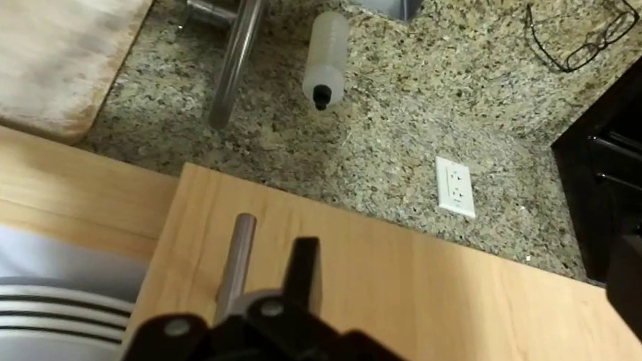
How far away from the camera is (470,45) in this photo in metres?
0.919

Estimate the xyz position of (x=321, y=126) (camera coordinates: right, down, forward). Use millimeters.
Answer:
(2, -86, 867)

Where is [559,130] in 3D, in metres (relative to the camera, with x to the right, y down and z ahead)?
(0.473, -0.101, 1.031)

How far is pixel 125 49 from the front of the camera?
2.433 feet

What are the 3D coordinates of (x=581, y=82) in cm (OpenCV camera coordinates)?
(47.5, -18.0, 94.6)

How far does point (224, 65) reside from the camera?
683 mm

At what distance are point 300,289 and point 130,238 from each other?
0.770ft

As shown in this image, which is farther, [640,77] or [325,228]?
[640,77]

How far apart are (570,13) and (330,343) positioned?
915 millimetres

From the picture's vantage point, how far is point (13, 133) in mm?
351

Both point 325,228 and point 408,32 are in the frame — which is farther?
point 408,32

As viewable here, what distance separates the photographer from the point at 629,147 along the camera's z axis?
97.2 cm

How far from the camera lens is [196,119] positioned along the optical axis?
78.8cm

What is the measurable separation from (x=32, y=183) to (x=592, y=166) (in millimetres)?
906

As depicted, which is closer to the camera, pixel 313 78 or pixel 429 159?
pixel 313 78

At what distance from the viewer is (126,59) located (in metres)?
0.744

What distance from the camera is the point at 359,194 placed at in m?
0.807

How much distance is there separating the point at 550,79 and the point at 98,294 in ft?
2.833

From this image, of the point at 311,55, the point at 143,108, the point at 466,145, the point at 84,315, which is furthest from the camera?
the point at 466,145

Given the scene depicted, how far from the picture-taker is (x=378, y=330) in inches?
12.20

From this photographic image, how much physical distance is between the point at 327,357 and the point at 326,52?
0.786 m

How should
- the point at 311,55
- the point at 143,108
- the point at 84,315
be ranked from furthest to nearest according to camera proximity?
1. the point at 311,55
2. the point at 143,108
3. the point at 84,315

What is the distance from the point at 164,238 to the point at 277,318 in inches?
7.85
